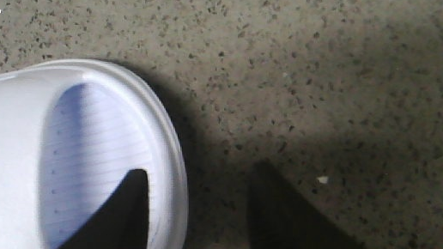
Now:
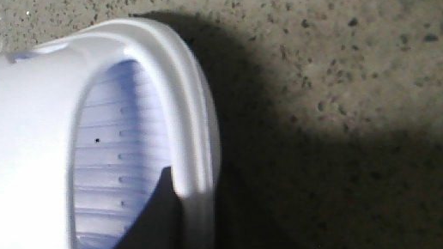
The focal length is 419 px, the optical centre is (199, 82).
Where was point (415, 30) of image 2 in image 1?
[257, 56]
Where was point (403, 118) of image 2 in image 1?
[254, 108]
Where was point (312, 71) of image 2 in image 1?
[197, 86]
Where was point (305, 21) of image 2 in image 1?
[191, 54]
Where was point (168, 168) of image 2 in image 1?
moved
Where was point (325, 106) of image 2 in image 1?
[206, 107]
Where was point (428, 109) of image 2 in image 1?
[267, 101]
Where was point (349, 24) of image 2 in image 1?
[219, 54]
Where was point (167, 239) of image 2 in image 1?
on the gripper
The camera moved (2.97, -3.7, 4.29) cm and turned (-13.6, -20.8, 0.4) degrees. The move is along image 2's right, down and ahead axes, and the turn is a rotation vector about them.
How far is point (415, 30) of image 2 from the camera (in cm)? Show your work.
In image 1: (257, 56)
Lens distortion: small
Corrected for the turn = (257, 56) rotated by (13.6, 20.8, -0.4) degrees = (436, -60)
Shift in y = -60 - 30 = -90 px
Pixels from centre = -60 - 82 = -142 px
Depth = (focal length · move down - pixels from centre · move ahead) / shift = (419 · (-3.7) - (-142) · 4.29) / (-90) = (-1550.3 - (-609.18)) / (-90) = -941.12 / (-90) = 10.5 cm
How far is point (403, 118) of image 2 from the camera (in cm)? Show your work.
In image 1: (254, 108)
Lens distortion: small
Corrected for the turn = (254, 108) rotated by (13.6, 20.8, -0.4) degrees = (427, 2)
Shift in y = 2 - 118 = -116 px
Pixels from centre = 2 - 82 = -80 px
Depth = (focal length · move down - pixels from centre · move ahead) / shift = (419 · (-3.7) - (-80) · 4.29) / (-116) = (-1550.3 - (-343.2)) / (-116) = -1207.1 / (-116) = 10.4 cm
